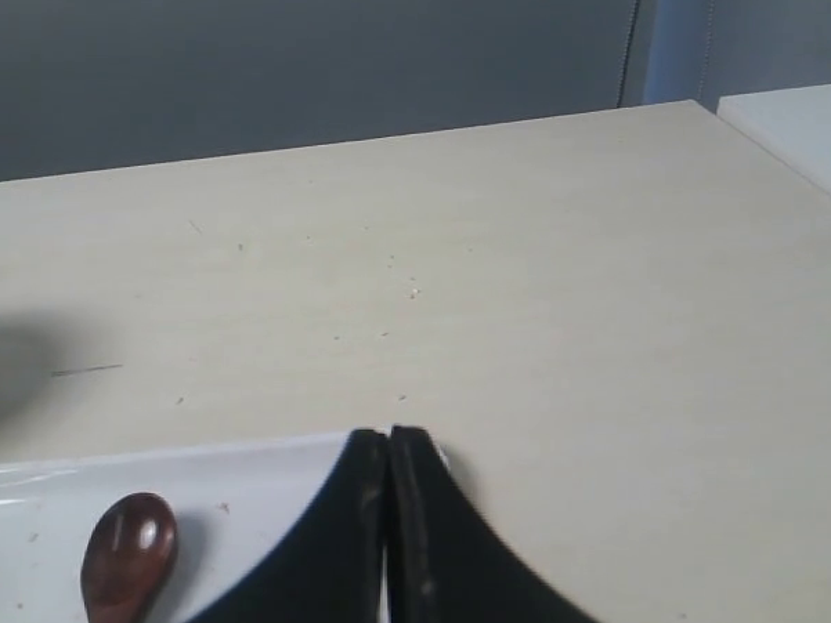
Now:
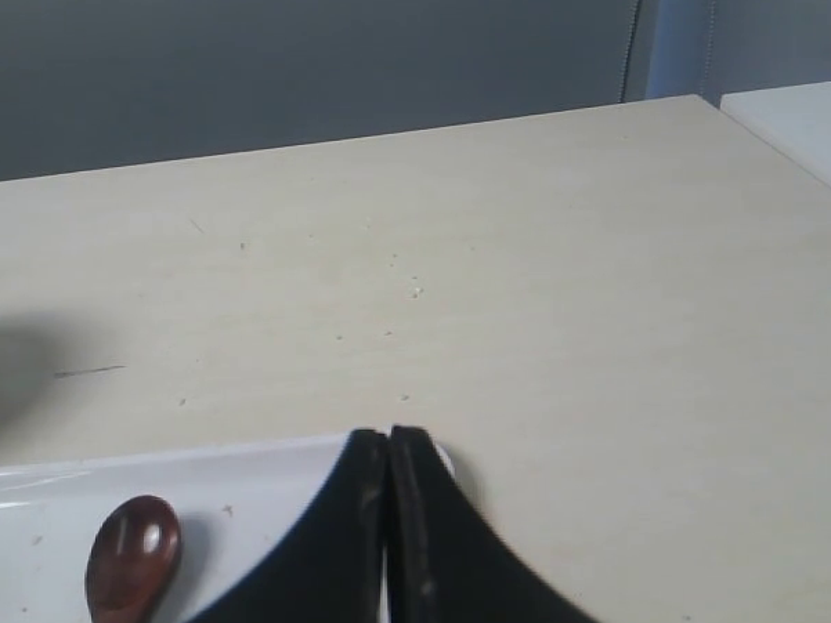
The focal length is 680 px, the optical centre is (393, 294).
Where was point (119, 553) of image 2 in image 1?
[115, 549]
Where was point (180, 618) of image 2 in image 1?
[176, 614]
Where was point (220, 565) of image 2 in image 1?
[216, 562]
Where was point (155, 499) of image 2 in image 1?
[151, 496]
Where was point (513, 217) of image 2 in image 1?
[511, 219]
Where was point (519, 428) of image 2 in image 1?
[515, 428]
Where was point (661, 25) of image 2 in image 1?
[659, 31]
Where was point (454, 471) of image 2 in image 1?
[453, 471]
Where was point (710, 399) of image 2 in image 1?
[705, 400]
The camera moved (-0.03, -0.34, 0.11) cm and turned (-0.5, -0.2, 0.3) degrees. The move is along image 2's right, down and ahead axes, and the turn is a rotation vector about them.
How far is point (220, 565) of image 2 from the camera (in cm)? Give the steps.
Same point in image 1: (216, 562)
Lens distortion: small
Without the rotation = (216, 562) rotated by (0.5, 0.2, -0.3) degrees = (221, 556)
Shift in y = 556 − 565 = -9 px, too small to triangulate
Estimated depth ≈ 29.9 cm
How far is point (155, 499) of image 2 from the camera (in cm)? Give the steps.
Same point in image 1: (151, 496)
Lens distortion: small
Without the rotation = (151, 496) rotated by (0.5, 0.2, -0.3) degrees = (155, 491)
Shift in y = 491 − 499 = -8 px, too small to triangulate
Estimated depth ≈ 31.5 cm
